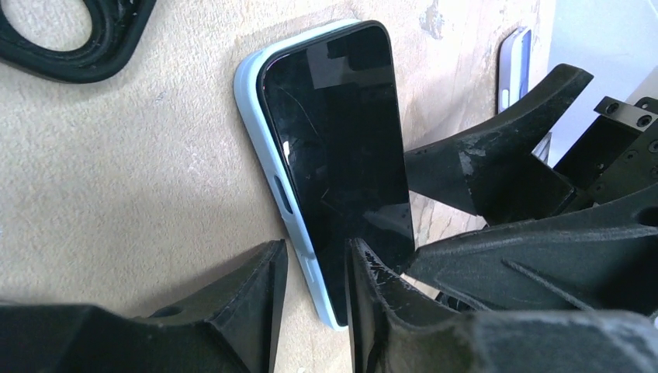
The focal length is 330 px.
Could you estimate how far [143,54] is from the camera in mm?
96

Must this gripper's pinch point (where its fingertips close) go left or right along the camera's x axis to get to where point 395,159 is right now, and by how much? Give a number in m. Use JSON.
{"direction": "right", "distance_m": 0.040}

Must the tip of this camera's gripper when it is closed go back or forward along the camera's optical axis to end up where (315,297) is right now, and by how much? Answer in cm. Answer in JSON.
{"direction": "forward", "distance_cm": 2.2}

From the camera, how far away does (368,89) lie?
15.0 cm

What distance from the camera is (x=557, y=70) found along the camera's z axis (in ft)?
0.617

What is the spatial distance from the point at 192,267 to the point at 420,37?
184 millimetres

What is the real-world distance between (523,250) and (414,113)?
0.410 ft

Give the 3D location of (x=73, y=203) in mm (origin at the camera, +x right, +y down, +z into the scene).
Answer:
(-72, 4, 91)

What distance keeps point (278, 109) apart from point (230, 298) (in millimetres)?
69

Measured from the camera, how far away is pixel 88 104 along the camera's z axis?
0.291ft

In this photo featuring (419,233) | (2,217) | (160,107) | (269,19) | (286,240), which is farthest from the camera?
(419,233)

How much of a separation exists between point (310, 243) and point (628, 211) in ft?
0.384

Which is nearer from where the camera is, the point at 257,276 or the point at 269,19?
the point at 257,276

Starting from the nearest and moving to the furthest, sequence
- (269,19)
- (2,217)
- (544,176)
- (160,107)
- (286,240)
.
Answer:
1. (2,217)
2. (160,107)
3. (269,19)
4. (286,240)
5. (544,176)

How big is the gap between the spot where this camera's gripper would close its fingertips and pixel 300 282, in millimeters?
32

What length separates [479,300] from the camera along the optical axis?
5.19 inches

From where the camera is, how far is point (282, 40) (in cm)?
13.0

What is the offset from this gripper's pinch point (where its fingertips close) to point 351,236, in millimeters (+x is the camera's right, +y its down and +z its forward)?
(16, -2, 19)

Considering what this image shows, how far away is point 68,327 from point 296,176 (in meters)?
0.104

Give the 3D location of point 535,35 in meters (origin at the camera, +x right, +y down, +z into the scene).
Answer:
(0.246, -0.188, 0.402)

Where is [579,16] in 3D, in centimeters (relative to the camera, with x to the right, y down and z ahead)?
(34.1, -24.0, 45.8)

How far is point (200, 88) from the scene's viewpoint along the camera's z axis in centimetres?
11.1

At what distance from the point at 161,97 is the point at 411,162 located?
0.455 ft

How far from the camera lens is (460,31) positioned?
0.811ft

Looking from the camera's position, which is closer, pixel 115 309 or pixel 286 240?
pixel 115 309

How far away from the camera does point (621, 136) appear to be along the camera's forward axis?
168 mm
